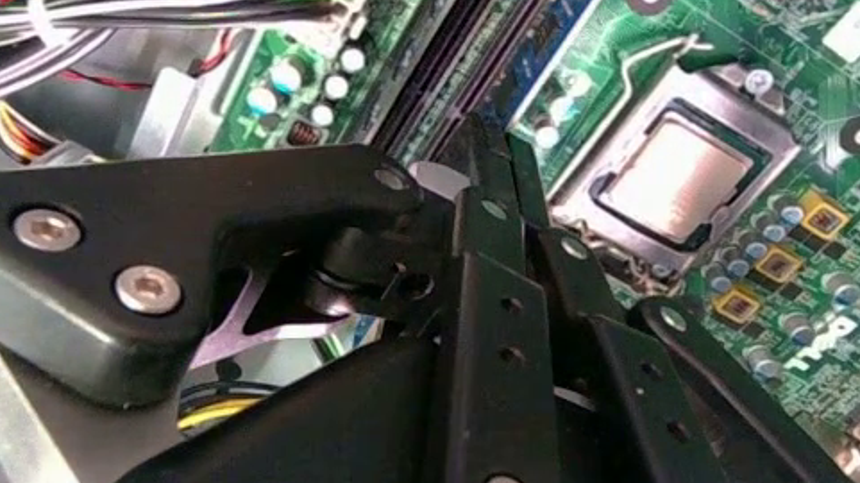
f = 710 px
Question: Width of the processor socket at (674, 172) please. Round it.
Answer: 0.06 m.

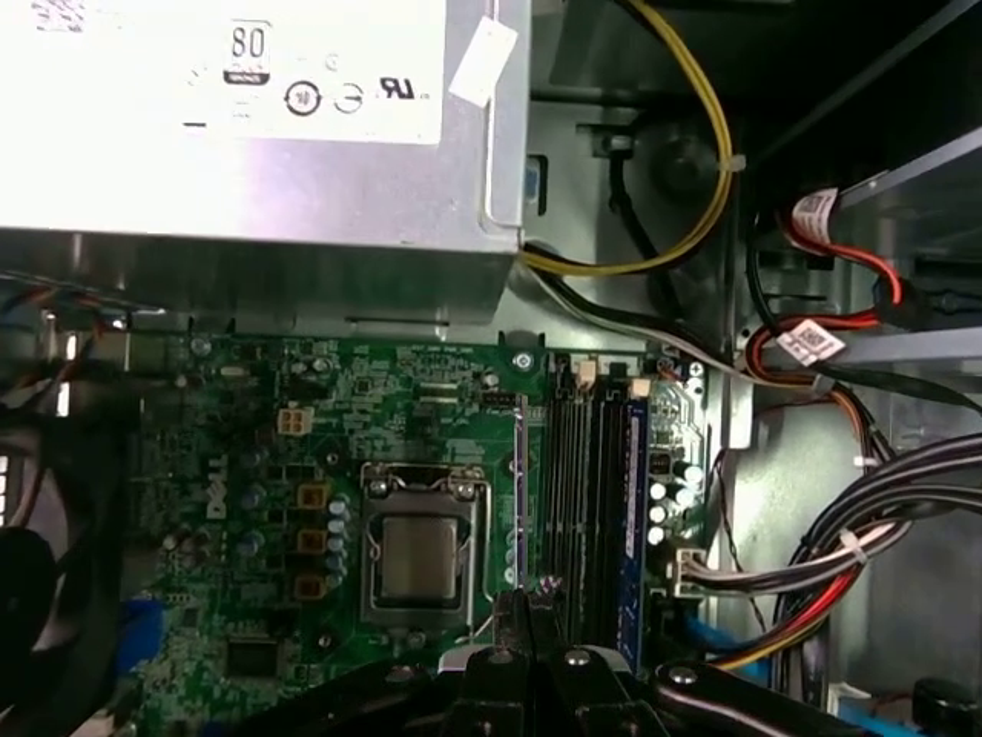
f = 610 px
Question: Width of the CPU socket at (421, 510) please. Round it.
Answer: 0.05 m.

